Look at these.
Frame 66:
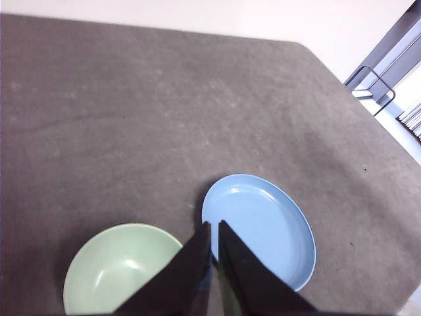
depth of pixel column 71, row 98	500 millimeters
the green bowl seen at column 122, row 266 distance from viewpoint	367 millimeters
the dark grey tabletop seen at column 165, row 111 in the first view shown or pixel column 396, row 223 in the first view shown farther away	Pixel column 396, row 223 in the first view shown
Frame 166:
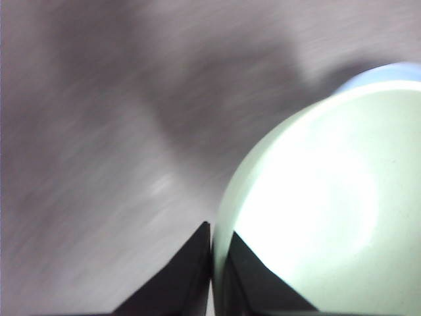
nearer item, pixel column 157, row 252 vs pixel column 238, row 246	Pixel column 238, row 246
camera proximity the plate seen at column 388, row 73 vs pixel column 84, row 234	Pixel column 84, row 234
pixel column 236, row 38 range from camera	257 millimeters
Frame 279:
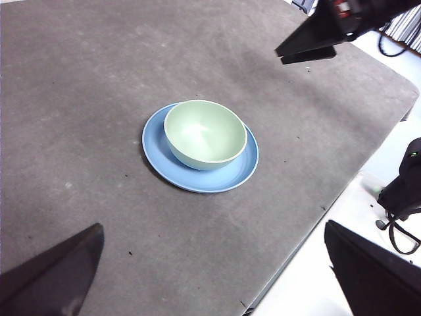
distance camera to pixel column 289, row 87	709 millimeters
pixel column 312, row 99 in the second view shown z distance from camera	274 millimeters
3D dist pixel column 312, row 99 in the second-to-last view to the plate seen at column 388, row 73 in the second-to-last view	69 millimeters
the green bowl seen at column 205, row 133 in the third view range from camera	535 millimeters
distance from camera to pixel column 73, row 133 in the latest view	486 millimeters
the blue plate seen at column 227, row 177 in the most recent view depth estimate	490 millimeters
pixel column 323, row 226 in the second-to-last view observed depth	168 millimeters
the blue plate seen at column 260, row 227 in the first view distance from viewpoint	485 millimeters
